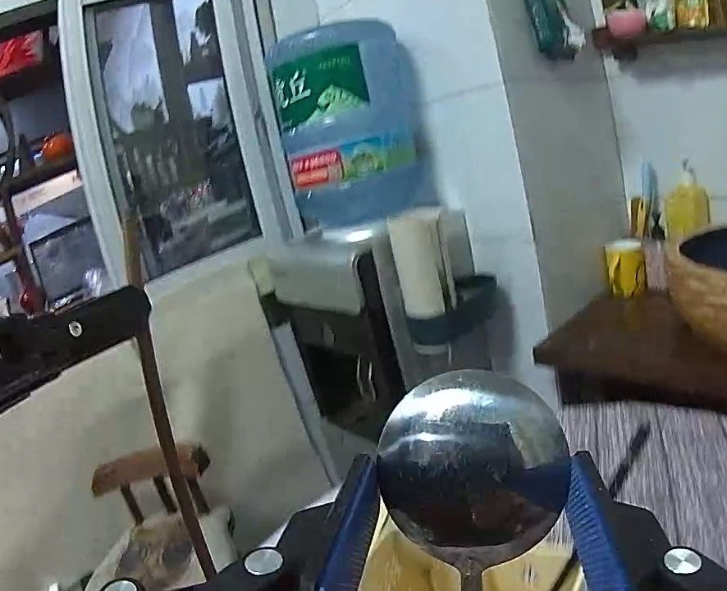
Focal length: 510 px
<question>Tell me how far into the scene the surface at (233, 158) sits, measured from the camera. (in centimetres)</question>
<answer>112 centimetres.</answer>
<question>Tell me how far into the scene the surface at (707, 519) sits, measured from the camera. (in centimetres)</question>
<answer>38 centimetres.</answer>
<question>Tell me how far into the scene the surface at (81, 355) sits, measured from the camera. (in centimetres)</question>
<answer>16 centimetres.</answer>
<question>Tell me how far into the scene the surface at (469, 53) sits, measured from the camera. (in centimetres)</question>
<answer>83 centimetres.</answer>
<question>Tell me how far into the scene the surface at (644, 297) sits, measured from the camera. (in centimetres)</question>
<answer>94 centimetres.</answer>
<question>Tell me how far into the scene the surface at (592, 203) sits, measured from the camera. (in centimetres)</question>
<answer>98 centimetres.</answer>
